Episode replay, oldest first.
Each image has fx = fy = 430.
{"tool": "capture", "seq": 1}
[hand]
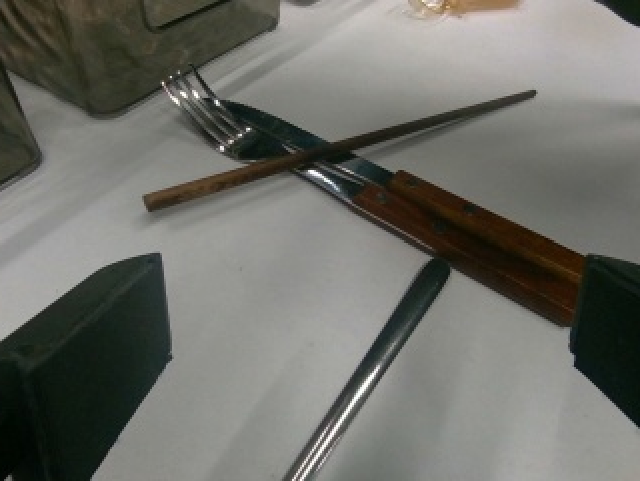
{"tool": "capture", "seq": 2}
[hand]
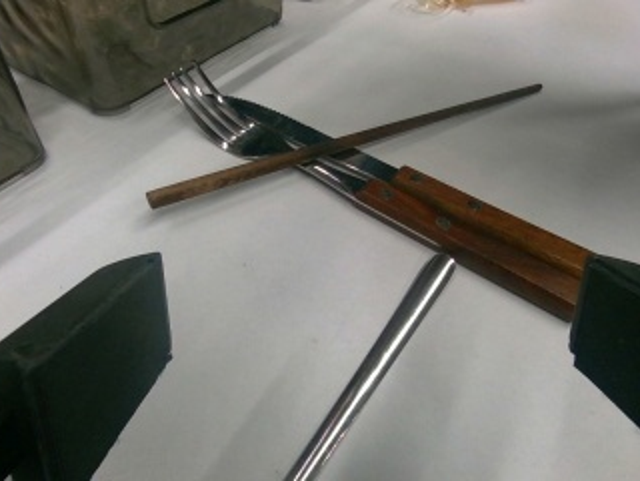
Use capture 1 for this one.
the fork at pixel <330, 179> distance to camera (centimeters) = 19
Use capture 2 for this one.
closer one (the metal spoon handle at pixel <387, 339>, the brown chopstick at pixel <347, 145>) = metal spoon handle
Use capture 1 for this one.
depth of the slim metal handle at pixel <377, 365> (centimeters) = 14
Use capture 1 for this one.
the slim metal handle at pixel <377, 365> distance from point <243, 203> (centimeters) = 9
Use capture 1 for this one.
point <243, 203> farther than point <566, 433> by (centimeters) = 5
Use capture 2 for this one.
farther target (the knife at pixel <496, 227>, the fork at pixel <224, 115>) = fork
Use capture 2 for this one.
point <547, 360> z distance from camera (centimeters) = 15
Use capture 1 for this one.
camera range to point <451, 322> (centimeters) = 16
